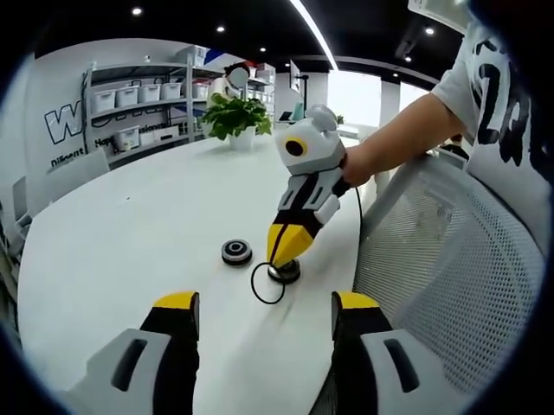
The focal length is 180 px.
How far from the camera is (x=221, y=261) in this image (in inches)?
9.88

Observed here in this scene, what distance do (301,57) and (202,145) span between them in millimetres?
4985

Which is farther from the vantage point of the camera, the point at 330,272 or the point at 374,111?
the point at 374,111

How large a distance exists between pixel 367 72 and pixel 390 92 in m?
0.916

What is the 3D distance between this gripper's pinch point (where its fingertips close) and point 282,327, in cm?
8.6

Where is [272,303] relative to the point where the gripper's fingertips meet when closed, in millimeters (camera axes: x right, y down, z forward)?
(-5, 51, 79)

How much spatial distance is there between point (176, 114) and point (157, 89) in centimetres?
86.5

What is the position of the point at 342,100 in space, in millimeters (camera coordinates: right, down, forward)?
(2001, -3175, 4350)

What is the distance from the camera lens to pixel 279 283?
220mm

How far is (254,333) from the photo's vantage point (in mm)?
160

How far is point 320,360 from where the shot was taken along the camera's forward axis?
132mm

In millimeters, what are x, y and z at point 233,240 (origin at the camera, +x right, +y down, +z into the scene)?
(-59, 45, 262)

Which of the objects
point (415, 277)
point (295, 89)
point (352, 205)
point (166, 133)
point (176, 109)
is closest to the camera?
point (415, 277)

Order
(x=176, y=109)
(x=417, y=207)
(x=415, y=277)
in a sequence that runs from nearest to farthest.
(x=415, y=277) < (x=417, y=207) < (x=176, y=109)

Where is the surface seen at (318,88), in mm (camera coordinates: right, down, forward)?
(1361, -3621, 4461)

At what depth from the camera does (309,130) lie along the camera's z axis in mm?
189

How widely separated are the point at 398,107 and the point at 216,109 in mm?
5537

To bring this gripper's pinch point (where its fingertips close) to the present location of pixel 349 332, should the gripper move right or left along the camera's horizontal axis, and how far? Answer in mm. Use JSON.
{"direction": "right", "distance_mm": 30}

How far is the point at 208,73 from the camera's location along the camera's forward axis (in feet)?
7.657

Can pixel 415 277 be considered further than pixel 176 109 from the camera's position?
No

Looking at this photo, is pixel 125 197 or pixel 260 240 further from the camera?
pixel 125 197

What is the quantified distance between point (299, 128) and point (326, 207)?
0.093m

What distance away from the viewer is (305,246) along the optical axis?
0.602 feet

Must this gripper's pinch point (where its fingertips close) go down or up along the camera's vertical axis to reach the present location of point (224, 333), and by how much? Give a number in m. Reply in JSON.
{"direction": "down", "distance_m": 0.072}

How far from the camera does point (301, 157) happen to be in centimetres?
21.3

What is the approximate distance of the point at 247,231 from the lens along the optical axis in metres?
0.316

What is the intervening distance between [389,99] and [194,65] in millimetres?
5072
